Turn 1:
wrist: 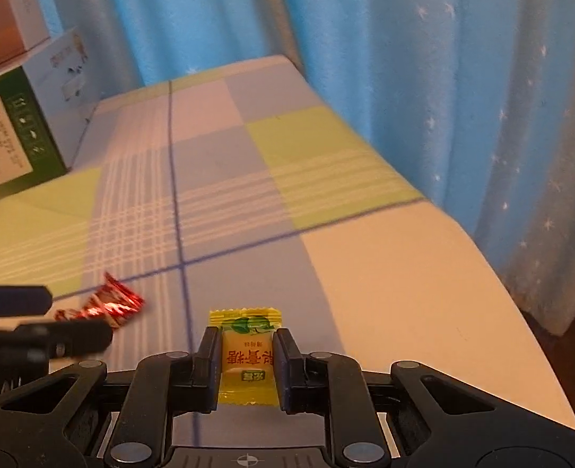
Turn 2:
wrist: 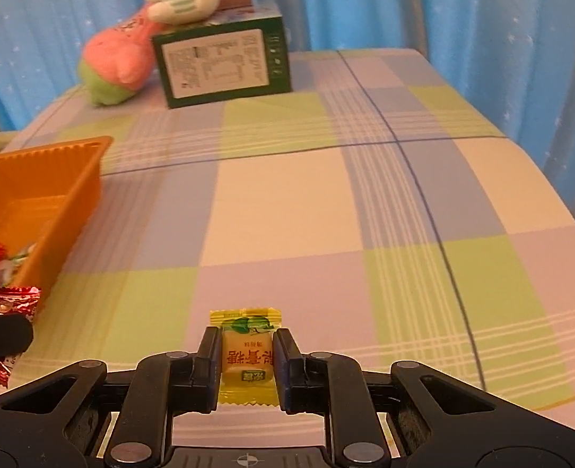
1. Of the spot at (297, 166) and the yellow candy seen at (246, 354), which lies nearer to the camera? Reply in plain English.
The yellow candy seen at (246, 354), by the look of it.
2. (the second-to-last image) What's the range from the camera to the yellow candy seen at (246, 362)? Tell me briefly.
About 13.4 cm.
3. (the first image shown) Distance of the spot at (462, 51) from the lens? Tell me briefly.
Roughly 56.2 cm.
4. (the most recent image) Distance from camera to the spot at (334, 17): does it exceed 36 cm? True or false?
True
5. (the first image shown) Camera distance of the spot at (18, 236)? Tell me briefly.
Around 29.2 cm.
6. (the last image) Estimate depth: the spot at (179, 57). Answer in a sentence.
It's 55.3 cm away.
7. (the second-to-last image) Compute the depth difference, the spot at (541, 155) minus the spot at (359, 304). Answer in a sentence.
It's 50.8 cm deeper.
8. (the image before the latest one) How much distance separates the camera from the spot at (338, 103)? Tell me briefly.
67.8 cm, roughly.
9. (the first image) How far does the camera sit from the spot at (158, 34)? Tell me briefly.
Roughly 59.6 cm.
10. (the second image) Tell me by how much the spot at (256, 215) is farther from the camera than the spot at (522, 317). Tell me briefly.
Approximately 11.8 cm.
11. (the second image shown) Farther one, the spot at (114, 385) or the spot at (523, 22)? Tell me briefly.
Farther: the spot at (523, 22)
